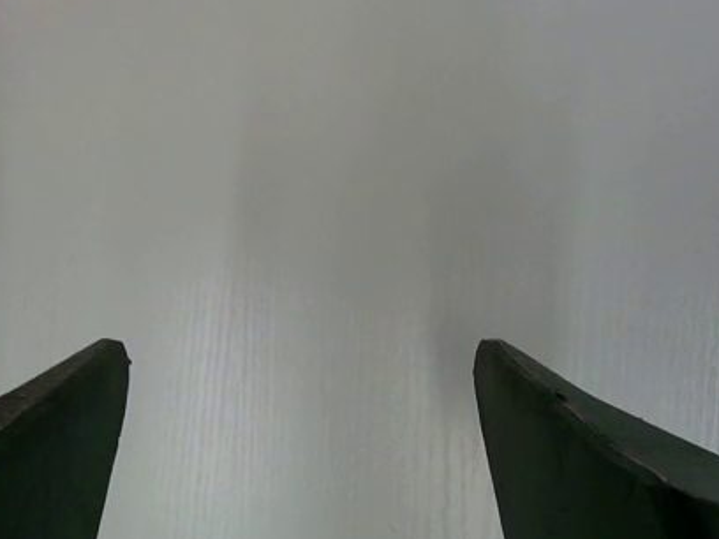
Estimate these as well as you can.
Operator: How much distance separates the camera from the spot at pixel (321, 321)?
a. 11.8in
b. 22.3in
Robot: a.
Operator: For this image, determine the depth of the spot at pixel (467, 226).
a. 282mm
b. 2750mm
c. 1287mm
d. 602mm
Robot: a.
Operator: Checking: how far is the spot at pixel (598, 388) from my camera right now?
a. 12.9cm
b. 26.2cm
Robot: b.
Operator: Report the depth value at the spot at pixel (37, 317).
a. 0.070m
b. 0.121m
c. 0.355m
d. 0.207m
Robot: c.
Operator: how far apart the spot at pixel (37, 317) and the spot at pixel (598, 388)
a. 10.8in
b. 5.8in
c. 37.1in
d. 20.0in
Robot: a.
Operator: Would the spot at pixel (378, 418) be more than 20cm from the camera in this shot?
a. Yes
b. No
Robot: a.
